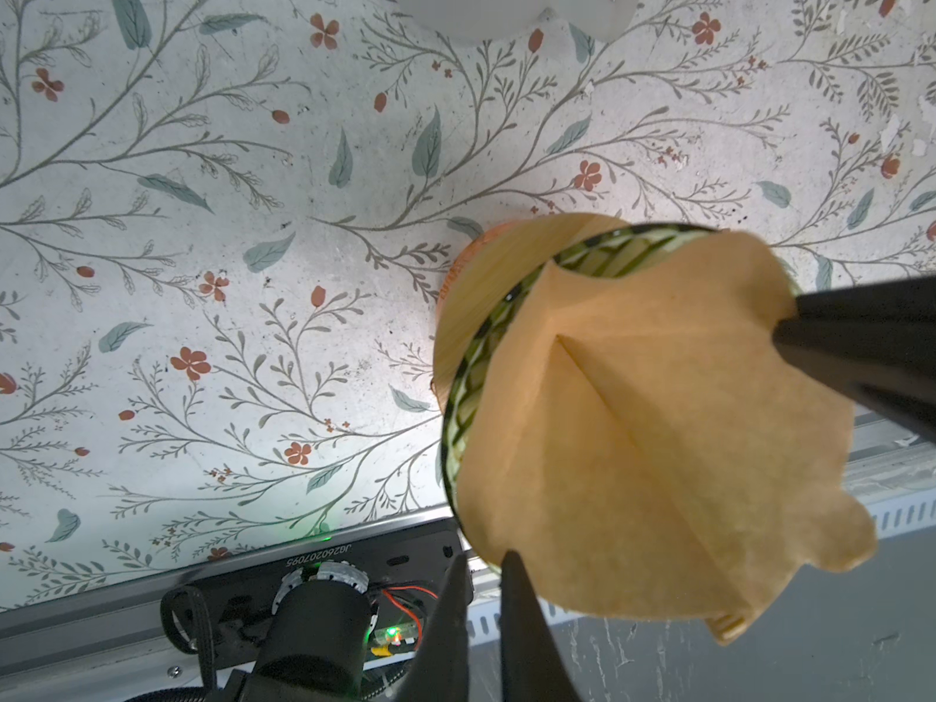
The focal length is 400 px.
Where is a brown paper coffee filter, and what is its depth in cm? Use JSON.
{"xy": [653, 464], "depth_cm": 12.7}
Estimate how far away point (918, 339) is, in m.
0.063
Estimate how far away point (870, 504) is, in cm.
31.8
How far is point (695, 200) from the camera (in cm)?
23.2
